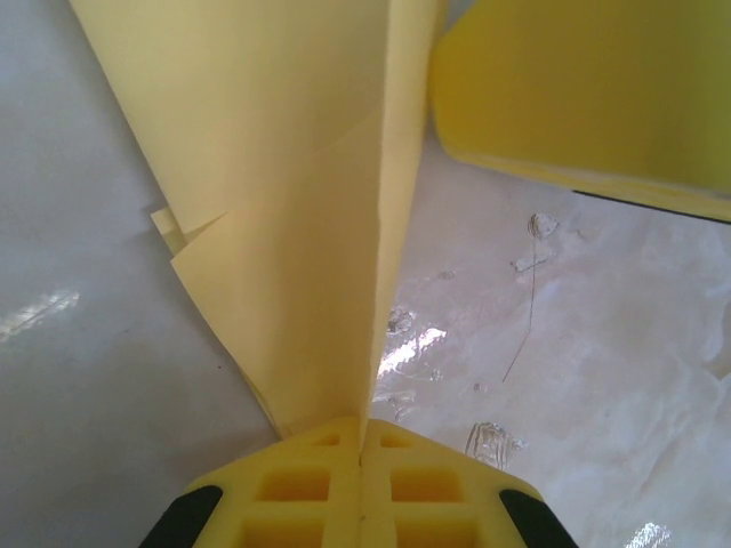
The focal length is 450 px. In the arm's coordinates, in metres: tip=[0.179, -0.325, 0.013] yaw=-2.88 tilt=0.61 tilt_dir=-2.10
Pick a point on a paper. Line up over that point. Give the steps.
Paper: pixel (275, 113)
Spot straight below the gripper: (355, 436)
Offset right in the picture ~ -0.018 m
Offset up in the picture ~ 0.066 m
Picture right, in the arm's axes = (cos(yaw), sin(yaw)) = (cos(-2.88), sin(-2.88)) = (-0.966, -0.259)
Picture up, in the arm's axes = (-sin(yaw), cos(yaw)) = (0.259, -0.966)
Move = offset right * picture right + offset up * picture up = -0.018 * (-0.966, -0.259) + 0.066 * (0.259, -0.966) = (0.034, -0.059) m
Goal = tip + move = (0.179, -0.325) + (0.034, -0.059) = (0.213, -0.384) m
Distance to move = sqrt(0.034**2 + (-0.059)**2) = 0.068 m
Lined up before the move (within 0.02 m)? 0.068 >= 0.02, so no
